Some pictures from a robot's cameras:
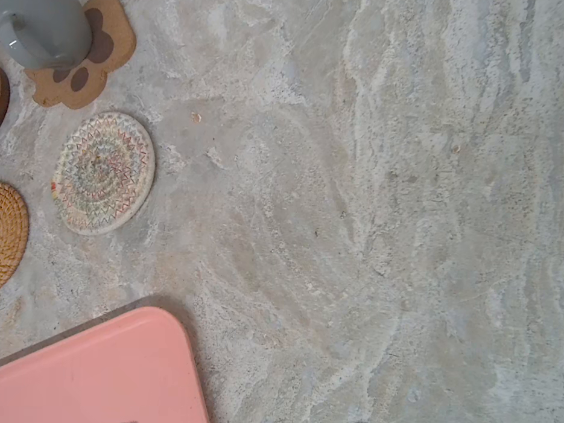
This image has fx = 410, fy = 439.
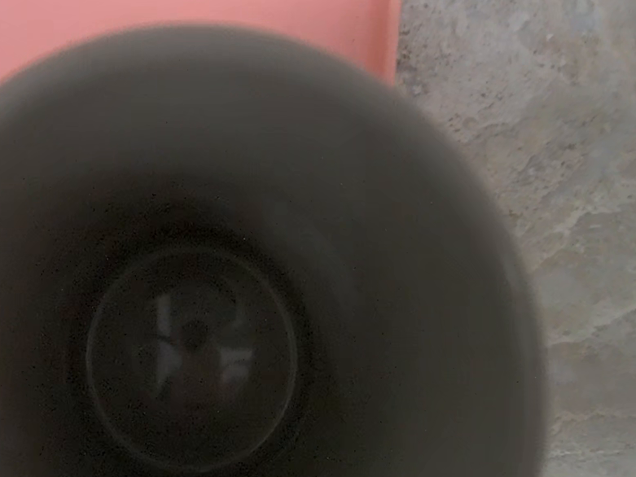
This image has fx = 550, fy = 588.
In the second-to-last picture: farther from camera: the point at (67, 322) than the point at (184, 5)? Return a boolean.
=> false
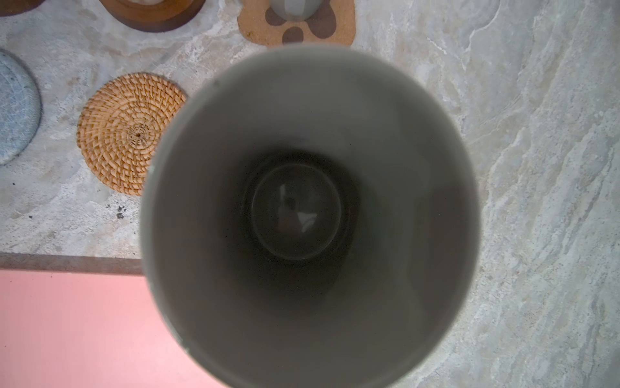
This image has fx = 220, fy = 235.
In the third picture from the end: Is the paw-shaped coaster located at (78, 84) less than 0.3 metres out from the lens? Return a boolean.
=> false
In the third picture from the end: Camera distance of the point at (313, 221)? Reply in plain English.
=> The point at (313, 221) sits 0.301 metres from the camera.
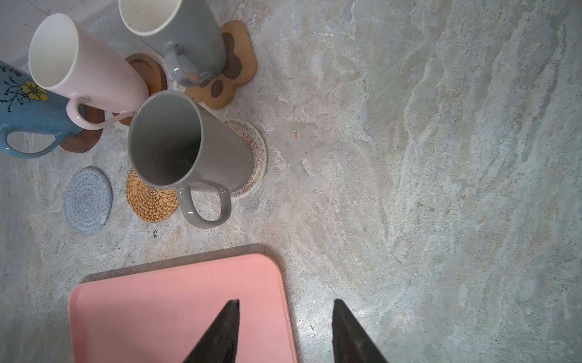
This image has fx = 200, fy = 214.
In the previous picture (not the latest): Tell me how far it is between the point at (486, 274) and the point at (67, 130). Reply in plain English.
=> Straight-line distance, the point at (486, 274) to the point at (67, 130): 0.444 metres.
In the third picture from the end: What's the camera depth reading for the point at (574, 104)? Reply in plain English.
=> Along the camera's viewing axis, the point at (574, 104) is 0.207 metres out.
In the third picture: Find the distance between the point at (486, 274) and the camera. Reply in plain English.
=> The point at (486, 274) has a depth from the camera of 0.236 metres.
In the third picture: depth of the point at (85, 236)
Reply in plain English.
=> The depth of the point at (85, 236) is 0.203 metres.
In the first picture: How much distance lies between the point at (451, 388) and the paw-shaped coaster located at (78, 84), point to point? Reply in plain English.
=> The point at (451, 388) and the paw-shaped coaster located at (78, 84) sit about 0.387 metres from each other.
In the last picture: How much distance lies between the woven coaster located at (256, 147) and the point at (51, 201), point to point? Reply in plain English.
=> The distance of the woven coaster located at (256, 147) from the point at (51, 201) is about 0.423 metres.
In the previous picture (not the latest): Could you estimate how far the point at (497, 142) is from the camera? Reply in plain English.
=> The camera sees the point at (497, 142) at a depth of 0.242 metres.
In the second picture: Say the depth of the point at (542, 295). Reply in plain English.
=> The range from the camera to the point at (542, 295) is 0.198 metres.
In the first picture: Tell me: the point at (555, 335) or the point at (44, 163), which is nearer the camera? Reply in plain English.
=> Comparing how far the point at (555, 335) and the point at (44, 163) are from the camera, the nearer is the point at (555, 335).
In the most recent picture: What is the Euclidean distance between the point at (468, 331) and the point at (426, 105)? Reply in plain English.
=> The point at (468, 331) and the point at (426, 105) sit about 0.235 metres from each other.
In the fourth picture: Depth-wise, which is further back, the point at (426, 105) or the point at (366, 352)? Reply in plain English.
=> Ranking the point at (426, 105) and the point at (366, 352) by depth, the farther comes out as the point at (426, 105).
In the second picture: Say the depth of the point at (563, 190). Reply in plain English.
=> The point at (563, 190) is at a depth of 0.203 metres.
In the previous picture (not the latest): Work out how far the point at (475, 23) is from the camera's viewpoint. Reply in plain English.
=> The point at (475, 23) lies at roughly 0.245 metres from the camera.
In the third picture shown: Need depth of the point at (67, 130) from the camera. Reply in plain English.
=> The point at (67, 130) sits 0.204 metres from the camera.
